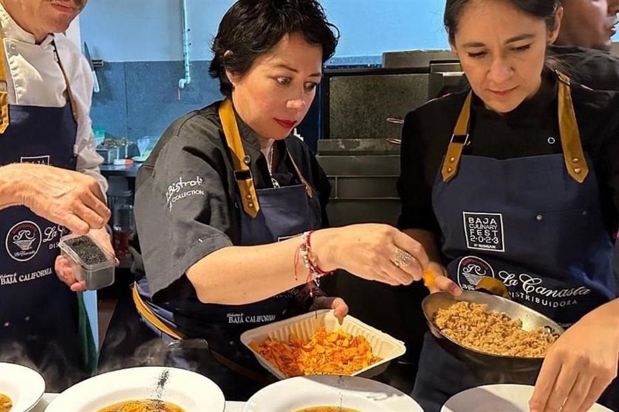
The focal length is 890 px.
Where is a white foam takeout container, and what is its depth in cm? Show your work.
Position in the image: (331, 326)
Edges: (244, 332), (403, 345)
Apparent size = sqrt((403 - 244)^2 + (345 - 332)^2) = 160 px
Real size ≈ 24.8 cm
Depth = focal length * real size / apparent size = 890 * 24.8 / 160 = 137.9 cm
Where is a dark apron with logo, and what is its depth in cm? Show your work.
Position in the image: (224, 319)
Edges: (180, 365), (293, 162)
Apparent size = sqrt((293 - 180)^2 + (365 - 162)^2) = 232 px
Real size ≈ 37.2 cm
Depth = focal length * real size / apparent size = 890 * 37.2 / 232 = 142.7 cm
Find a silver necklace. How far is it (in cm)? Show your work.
Position in the image: (271, 167)
Edges: (271, 145), (274, 187)
Apparent size = sqrt((274 - 271)^2 + (187 - 145)^2) = 42 px
Real size ≈ 7.2 cm
Depth = focal length * real size / apparent size = 890 * 7.2 / 42 = 152.6 cm
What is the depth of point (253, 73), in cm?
142.4
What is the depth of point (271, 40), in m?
1.397
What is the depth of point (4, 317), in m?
1.493
